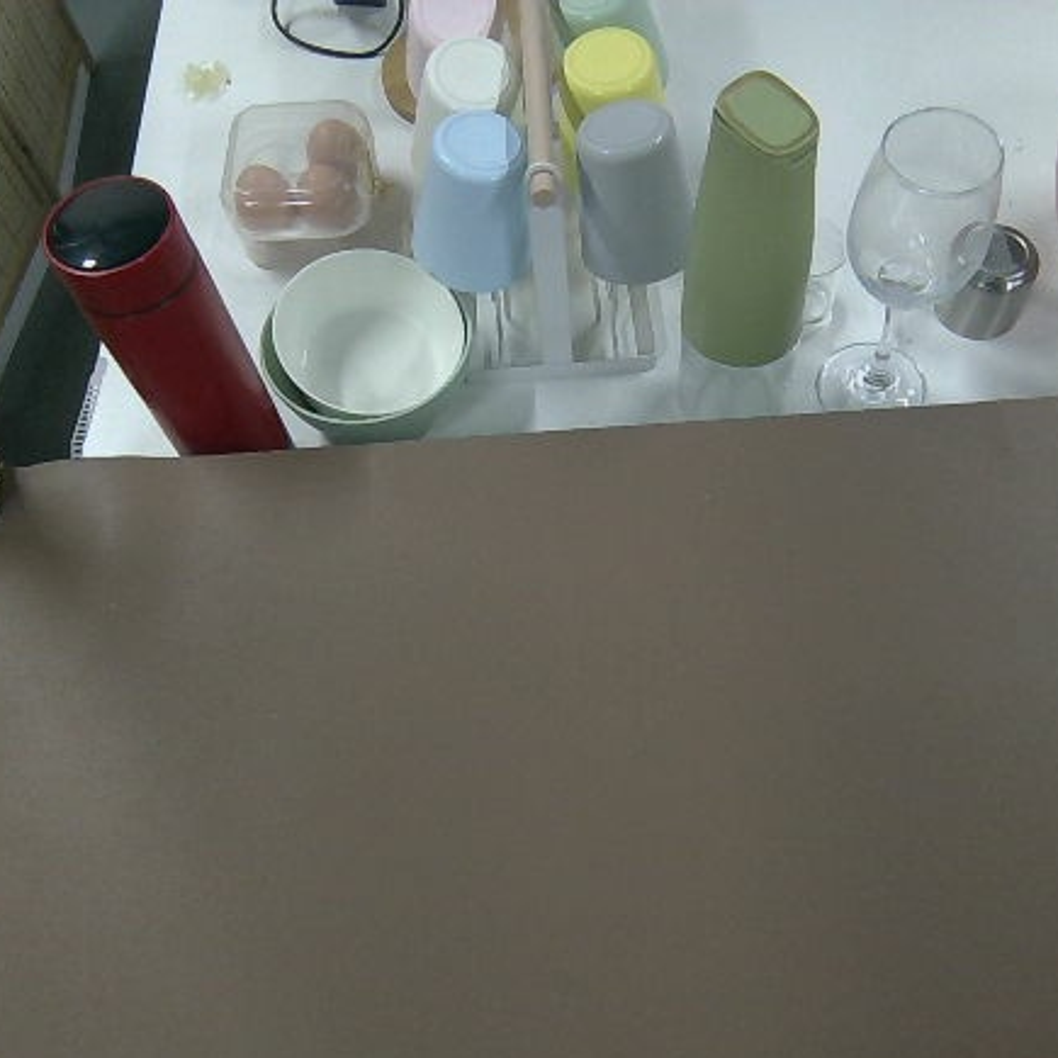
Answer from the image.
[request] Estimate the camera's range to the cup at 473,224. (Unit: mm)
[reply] about 647 mm
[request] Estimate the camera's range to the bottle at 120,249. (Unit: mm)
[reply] about 540 mm
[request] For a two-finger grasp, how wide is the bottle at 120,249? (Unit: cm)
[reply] about 6.0 cm
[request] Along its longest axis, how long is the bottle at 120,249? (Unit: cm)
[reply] about 15.6 cm
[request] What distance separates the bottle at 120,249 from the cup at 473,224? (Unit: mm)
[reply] about 196 mm
